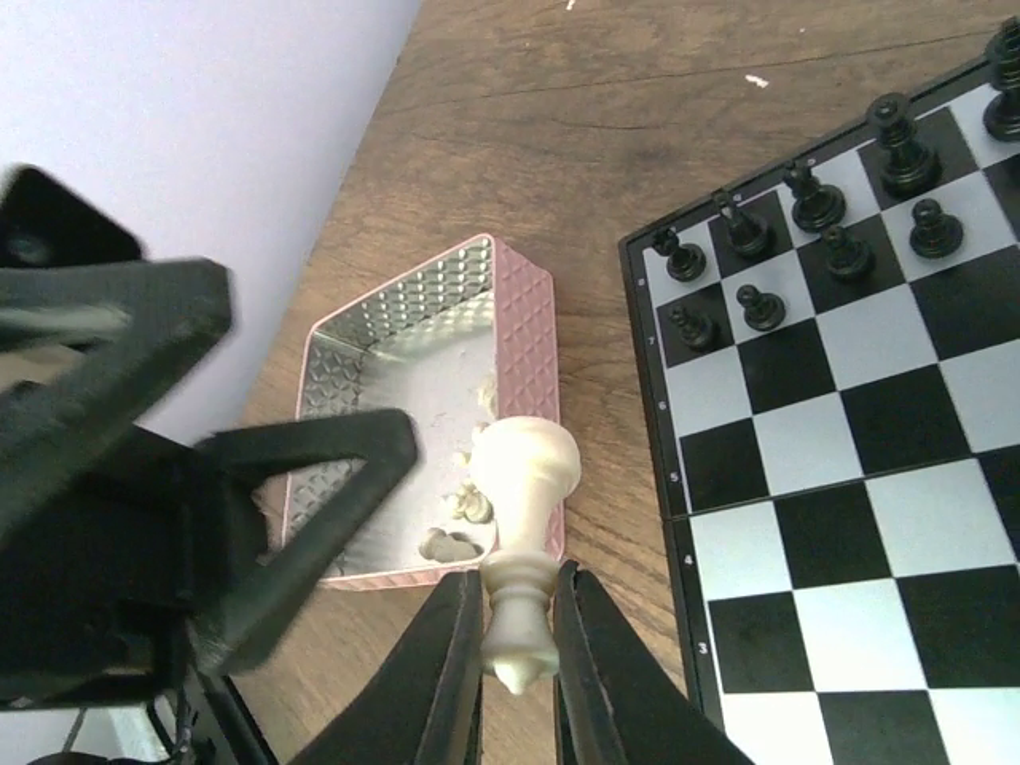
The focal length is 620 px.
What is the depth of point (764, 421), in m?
0.24
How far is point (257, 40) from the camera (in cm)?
55.6
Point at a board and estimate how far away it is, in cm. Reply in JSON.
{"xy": [837, 447], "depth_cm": 21.7}
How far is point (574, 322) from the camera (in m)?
0.34
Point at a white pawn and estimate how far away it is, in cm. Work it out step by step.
Pixel: (526, 461)
Opposite edges: (524, 418), (524, 690)
Apparent size = 690 - 418 = 272 px
True size ≈ 4.1 cm
Depth = focal length * true size / apparent size = 620 * 4.1 / 272 = 9.3 cm
